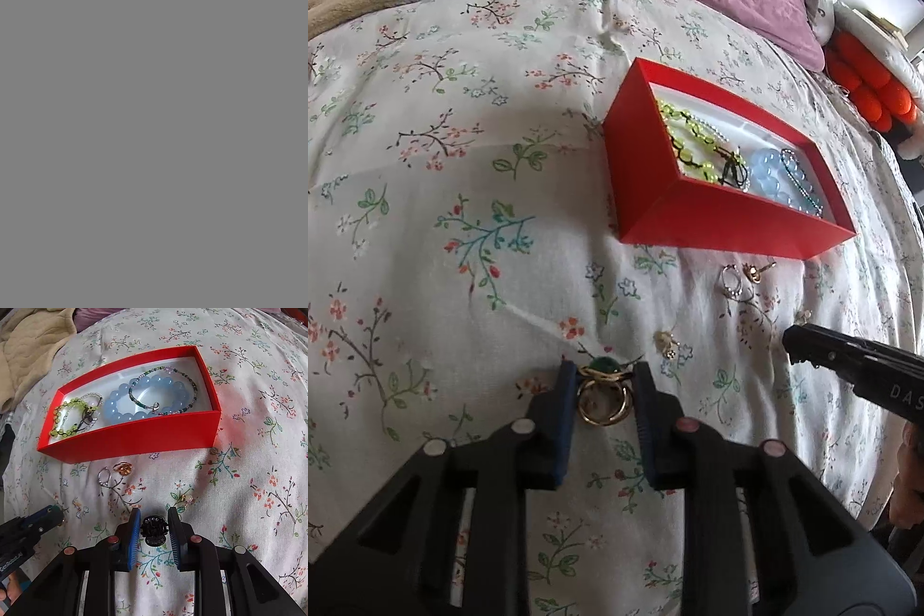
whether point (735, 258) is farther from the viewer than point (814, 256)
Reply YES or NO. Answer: NO
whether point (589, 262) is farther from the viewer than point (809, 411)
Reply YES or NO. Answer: NO
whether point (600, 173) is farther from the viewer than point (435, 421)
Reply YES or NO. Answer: YES
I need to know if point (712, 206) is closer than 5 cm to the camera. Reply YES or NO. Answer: NO
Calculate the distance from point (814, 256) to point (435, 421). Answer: Roughly 29 cm
